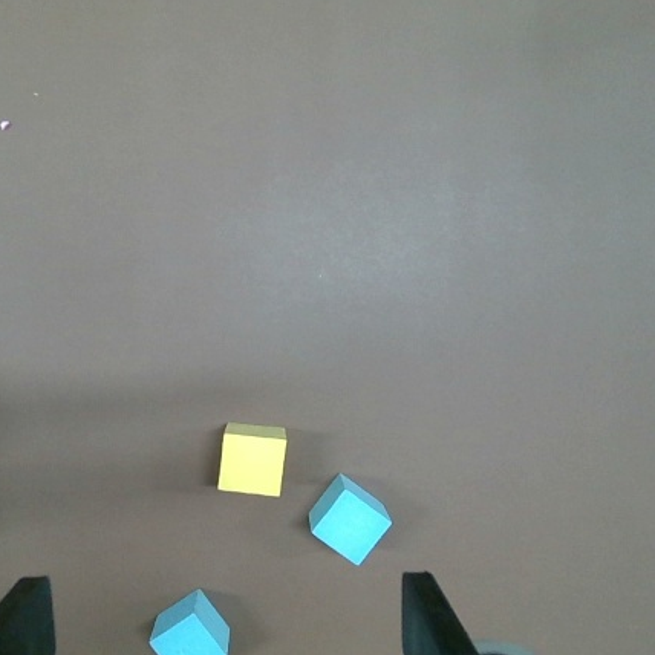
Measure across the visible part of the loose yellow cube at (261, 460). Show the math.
Actual size ≈ 6.4 cm
Opposite edges: (221, 456), (285, 463)
Apparent size = sqrt((285 - 221)^2 + (463 - 456)^2) = 64 px
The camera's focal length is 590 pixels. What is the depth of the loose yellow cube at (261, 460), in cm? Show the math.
Depth = focal length * actual size / apparent size = 590 * 6.4 / 64 = 59.0 cm
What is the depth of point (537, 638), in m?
0.676
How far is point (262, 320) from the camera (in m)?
0.639
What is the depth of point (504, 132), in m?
0.616
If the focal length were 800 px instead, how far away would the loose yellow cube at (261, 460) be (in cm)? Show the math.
Depth = focal length * actual size / apparent size = 800 * 6.4 / 64 = 80.0 cm
